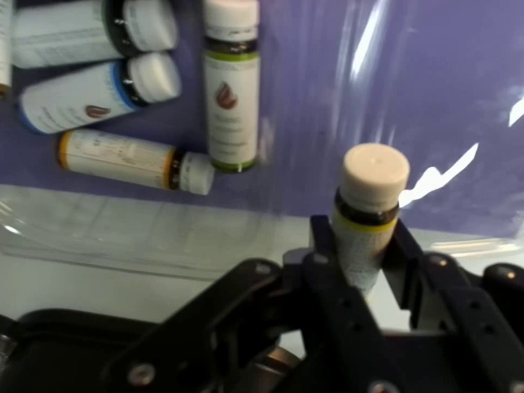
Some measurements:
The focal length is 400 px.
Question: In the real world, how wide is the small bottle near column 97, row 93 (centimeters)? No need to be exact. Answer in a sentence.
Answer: From the image, the width of the small bottle near column 97, row 93 is estimated at 2 centimeters.

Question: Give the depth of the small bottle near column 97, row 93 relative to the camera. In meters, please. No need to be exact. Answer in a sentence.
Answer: The range from the camera to the small bottle near column 97, row 93 is 0.18 meters.

